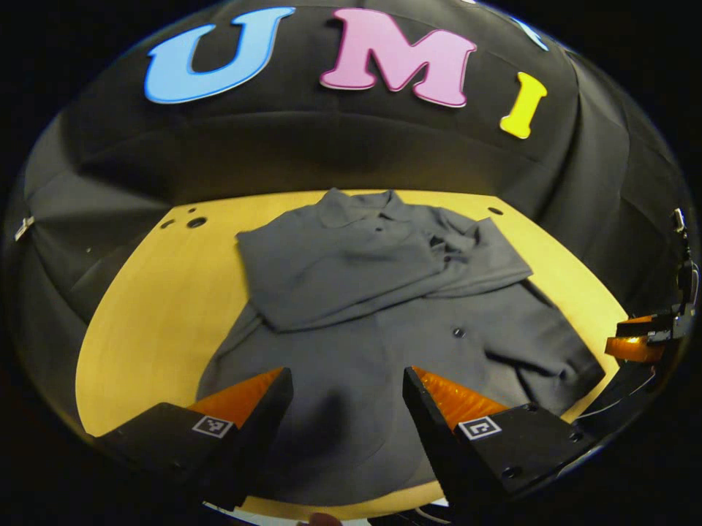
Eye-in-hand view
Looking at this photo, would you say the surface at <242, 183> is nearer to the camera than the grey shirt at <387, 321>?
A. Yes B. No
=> B
